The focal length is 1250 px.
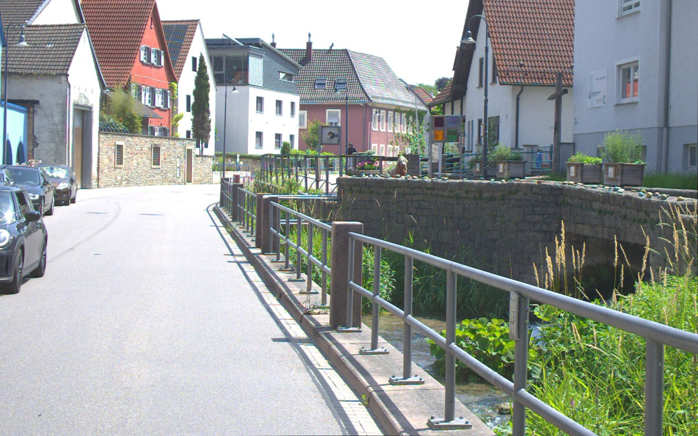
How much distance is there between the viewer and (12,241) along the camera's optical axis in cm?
1642

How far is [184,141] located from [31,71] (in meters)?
18.2

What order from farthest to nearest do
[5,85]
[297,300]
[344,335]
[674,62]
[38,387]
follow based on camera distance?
[5,85], [674,62], [297,300], [344,335], [38,387]

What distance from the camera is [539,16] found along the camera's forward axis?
52022 millimetres

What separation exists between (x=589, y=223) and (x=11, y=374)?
10714 mm

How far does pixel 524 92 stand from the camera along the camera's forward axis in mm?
49947

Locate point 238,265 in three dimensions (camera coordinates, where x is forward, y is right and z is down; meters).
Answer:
(22.28, -1.94, 0.93)

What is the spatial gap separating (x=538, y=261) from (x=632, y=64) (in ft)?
67.9

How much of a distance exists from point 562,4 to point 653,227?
1504 inches

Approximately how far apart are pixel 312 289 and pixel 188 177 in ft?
198

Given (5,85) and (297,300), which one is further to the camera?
(5,85)

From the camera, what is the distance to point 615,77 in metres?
40.2

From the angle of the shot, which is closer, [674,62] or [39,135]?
[674,62]

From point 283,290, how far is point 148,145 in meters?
53.3

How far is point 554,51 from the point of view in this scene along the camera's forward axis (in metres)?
50.5

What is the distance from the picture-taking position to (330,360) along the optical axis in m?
11.5

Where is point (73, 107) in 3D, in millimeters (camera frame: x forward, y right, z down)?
(59121, -12950, -4999)

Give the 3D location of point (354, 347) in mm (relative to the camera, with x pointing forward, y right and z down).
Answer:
(11609, 70, 1240)

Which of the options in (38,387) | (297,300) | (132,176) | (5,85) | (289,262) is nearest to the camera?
(38,387)

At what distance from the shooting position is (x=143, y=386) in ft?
31.4

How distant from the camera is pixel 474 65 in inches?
2286

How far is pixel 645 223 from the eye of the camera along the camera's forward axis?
16313 mm

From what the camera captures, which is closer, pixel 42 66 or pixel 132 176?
pixel 42 66
